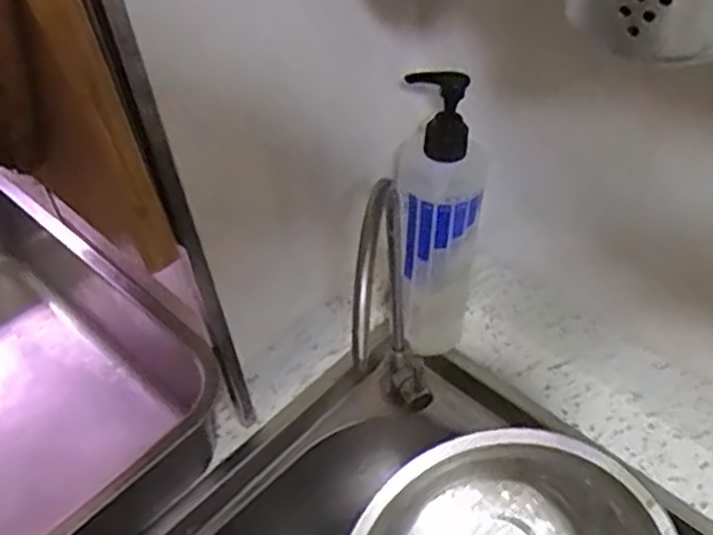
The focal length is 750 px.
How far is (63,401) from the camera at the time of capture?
63.6 centimetres

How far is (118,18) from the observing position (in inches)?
13.94

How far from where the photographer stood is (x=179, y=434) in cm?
49.3

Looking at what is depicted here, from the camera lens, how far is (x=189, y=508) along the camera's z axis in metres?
0.56

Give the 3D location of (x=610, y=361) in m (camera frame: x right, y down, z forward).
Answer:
(0.199, 0.074, 0.580)

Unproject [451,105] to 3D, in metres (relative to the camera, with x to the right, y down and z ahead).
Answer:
(0.063, -0.107, 0.494)

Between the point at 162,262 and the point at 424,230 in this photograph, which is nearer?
the point at 162,262

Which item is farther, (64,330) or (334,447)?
(64,330)

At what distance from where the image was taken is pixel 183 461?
569 mm

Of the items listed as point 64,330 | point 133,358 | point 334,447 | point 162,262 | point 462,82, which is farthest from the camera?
point 133,358

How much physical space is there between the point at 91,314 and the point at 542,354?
1.434 ft

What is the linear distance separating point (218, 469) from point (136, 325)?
0.22 m

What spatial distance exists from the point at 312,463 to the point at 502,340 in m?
0.19

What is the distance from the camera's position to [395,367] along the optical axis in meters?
0.60

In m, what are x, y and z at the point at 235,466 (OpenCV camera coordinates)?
(-0.093, 0.154, 0.584)

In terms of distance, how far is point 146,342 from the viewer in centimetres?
75.0

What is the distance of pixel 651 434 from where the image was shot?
57.6 centimetres

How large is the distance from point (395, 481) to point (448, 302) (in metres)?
0.25

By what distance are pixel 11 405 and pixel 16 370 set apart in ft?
0.11

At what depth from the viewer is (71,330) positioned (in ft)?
2.23

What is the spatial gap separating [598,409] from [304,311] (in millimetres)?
246

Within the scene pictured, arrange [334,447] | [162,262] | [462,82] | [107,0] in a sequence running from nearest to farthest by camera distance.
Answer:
[107,0]
[162,262]
[462,82]
[334,447]

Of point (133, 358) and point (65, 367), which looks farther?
point (133, 358)
